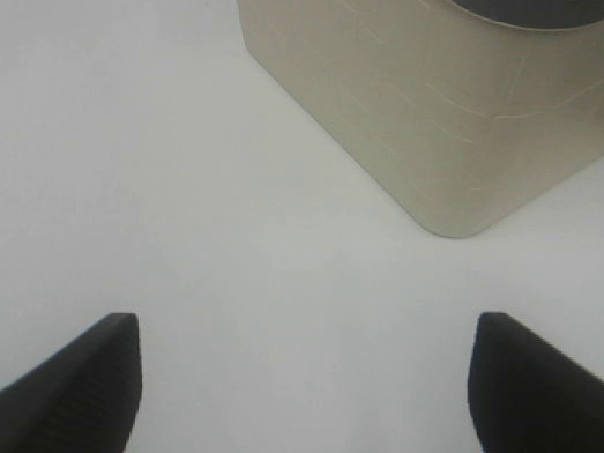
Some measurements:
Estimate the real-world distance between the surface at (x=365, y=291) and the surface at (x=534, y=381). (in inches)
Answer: approximately 12.2 in
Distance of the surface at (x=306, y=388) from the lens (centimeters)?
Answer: approximately 36.2 cm
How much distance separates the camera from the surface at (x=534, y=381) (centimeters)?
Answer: approximately 9.4 cm
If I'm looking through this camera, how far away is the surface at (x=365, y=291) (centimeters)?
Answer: approximately 40.2 cm
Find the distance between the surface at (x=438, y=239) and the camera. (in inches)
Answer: approximately 16.9 in
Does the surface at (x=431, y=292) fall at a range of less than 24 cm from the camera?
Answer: no
